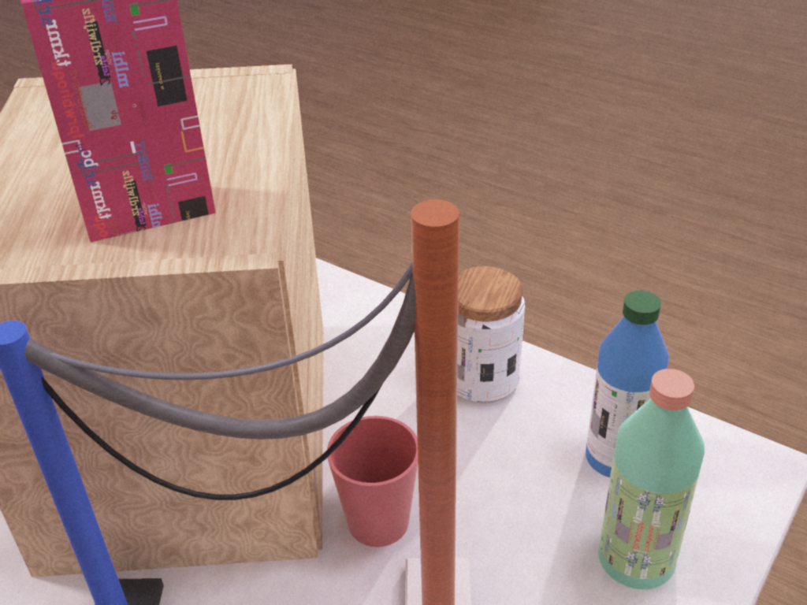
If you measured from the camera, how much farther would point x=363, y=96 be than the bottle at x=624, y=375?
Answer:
200.3 centimetres
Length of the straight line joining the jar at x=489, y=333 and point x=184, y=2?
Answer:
287.4 centimetres
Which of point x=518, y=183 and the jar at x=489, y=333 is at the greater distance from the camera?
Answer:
point x=518, y=183
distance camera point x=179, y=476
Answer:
75.5 centimetres
